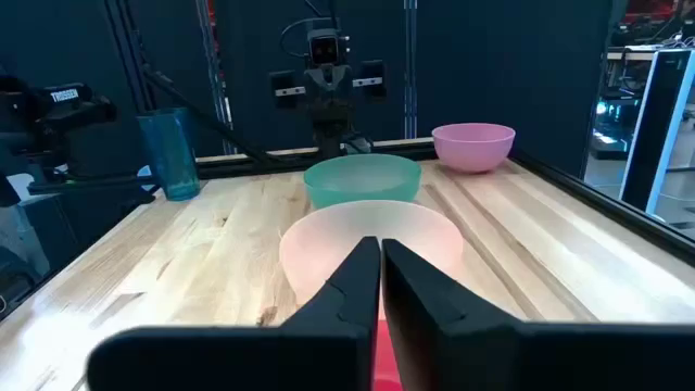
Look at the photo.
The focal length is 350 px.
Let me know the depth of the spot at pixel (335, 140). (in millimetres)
That's 730 millimetres.
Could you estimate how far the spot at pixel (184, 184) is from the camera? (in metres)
Roughly 0.654 metres from the viewpoint.
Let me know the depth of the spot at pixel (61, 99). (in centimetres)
Close to 72.9 centimetres.
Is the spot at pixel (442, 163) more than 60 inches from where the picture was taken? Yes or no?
no
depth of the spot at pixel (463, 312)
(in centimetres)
The camera is 6.2 centimetres from the spot at pixel (463, 312).
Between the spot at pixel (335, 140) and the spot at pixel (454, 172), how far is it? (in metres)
Close to 0.247 metres.
